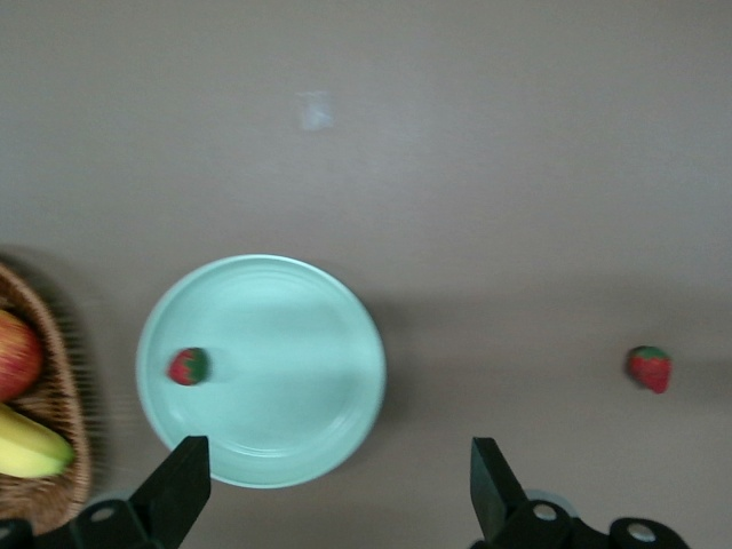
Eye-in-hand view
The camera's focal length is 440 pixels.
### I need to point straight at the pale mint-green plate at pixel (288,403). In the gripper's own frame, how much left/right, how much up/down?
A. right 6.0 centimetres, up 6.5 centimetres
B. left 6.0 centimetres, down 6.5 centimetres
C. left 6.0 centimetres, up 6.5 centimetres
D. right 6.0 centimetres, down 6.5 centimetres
B.

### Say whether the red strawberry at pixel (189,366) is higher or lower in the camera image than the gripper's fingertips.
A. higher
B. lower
A.

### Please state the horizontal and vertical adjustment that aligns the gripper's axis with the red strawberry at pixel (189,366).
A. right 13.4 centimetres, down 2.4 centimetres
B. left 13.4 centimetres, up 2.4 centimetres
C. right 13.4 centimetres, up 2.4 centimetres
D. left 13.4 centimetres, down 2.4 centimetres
D.

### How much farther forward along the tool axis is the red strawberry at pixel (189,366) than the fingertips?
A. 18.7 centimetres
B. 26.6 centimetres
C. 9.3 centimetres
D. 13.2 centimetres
A.

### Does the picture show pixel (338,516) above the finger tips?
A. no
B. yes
A.

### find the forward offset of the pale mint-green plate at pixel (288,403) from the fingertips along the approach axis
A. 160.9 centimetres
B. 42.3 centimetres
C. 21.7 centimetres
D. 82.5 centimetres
C.

